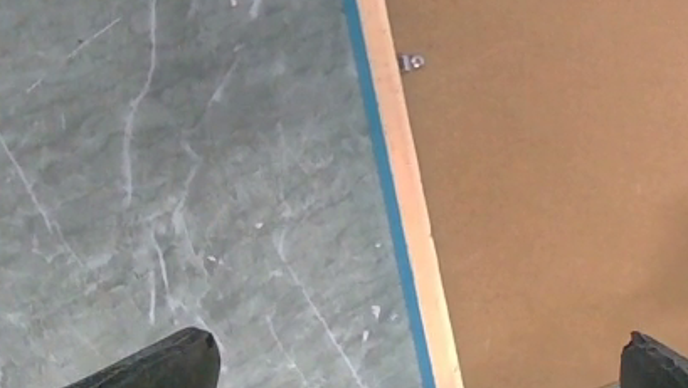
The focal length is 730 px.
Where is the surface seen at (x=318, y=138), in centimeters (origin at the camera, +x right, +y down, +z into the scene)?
(-1.1, -2.6, 36.3)

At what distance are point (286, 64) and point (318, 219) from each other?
7.6cm

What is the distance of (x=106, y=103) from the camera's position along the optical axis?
1.127 ft

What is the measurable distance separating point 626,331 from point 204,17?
273 mm

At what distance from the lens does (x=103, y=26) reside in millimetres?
345

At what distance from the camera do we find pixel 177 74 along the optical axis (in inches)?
13.81

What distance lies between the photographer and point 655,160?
0.393 m

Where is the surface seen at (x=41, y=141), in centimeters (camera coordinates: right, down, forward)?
(-12.9, -2.1, 33.7)

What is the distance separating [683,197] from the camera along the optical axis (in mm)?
397

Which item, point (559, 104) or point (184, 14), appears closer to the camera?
point (184, 14)

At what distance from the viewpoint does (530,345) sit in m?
0.372

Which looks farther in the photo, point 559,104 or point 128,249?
point 559,104

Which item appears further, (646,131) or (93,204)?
(646,131)

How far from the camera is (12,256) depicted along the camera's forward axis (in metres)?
0.332

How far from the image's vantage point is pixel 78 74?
0.342 m

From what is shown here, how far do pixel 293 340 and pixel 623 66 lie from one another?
0.231 meters

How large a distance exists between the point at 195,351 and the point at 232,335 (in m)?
0.215

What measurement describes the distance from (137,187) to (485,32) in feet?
0.610

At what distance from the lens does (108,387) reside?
110 millimetres

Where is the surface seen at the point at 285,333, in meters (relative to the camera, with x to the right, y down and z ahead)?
(-0.028, 0.068, 0.355)

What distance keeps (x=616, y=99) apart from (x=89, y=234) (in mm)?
275
